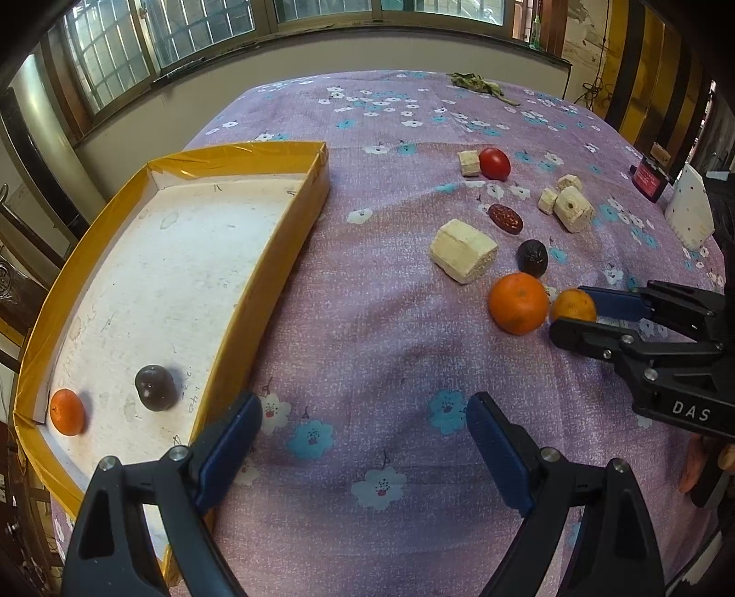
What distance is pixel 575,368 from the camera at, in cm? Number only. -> 13.3
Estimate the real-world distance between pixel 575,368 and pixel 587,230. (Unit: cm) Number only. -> 13.9
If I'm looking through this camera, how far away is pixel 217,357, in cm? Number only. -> 11.0
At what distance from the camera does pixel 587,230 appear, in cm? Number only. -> 18.3
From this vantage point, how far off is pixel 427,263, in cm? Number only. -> 17.8
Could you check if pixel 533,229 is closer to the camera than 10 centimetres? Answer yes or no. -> no
